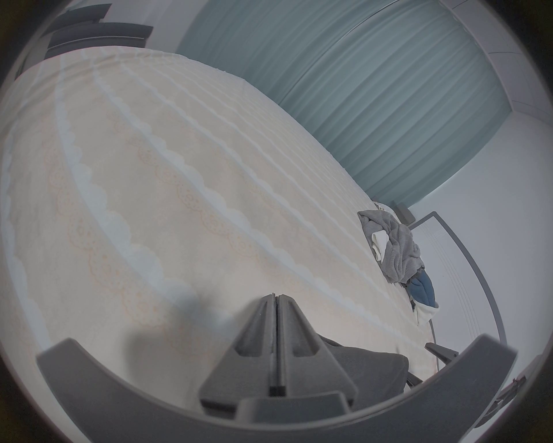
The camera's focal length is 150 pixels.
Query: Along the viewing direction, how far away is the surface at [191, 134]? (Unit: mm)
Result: Approx. 152 millimetres.
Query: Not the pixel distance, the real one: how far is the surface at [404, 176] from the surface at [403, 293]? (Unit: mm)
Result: Approx. 1327 millimetres.
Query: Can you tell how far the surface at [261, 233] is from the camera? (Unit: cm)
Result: Approx. 14.1 centimetres.
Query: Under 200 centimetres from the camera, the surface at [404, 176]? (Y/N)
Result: Y.
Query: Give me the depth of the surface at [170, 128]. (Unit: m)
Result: Approx. 0.133 metres.
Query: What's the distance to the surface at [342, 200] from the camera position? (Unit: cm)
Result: Approx. 40.9 centimetres.
